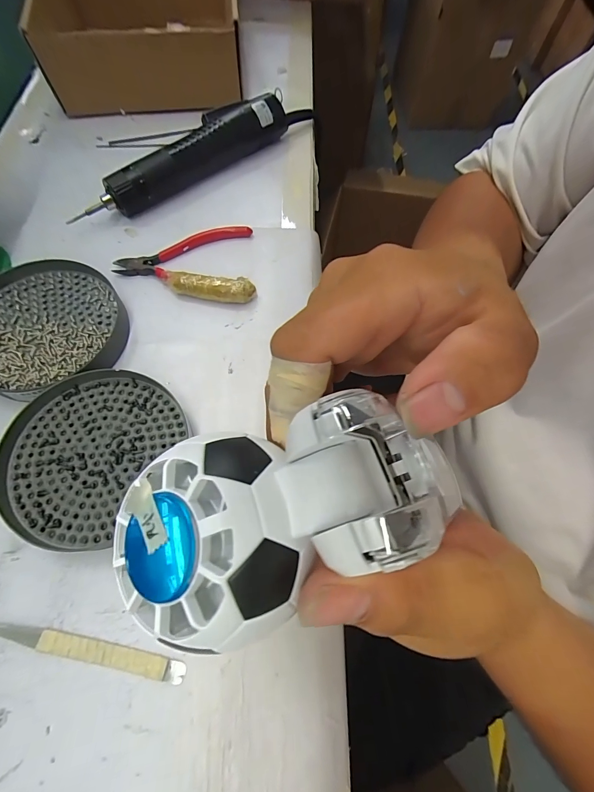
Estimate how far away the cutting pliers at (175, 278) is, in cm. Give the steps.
Opposite edges: (112, 270), (256, 294)
Actual span across the line of sight ≈ 12.3 cm
Span in the image = sqrt((256 - 112)^2 + (294 - 270)^2) = 146 px
Focal length ≈ 340 px
Distance from the camera = focal length * actual span / span in the image = 340 * 12.3 / 146 = 28.6 cm
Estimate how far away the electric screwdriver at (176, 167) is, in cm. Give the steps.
Opposite edges: (67, 221), (283, 108)
Actual span across the line of sight ≈ 23.9 cm
Span in the image = sqrt((283 - 67)^2 + (221 - 108)^2) = 244 px
Distance from the camera = focal length * actual span / span in the image = 340 * 23.9 / 244 = 33.3 cm
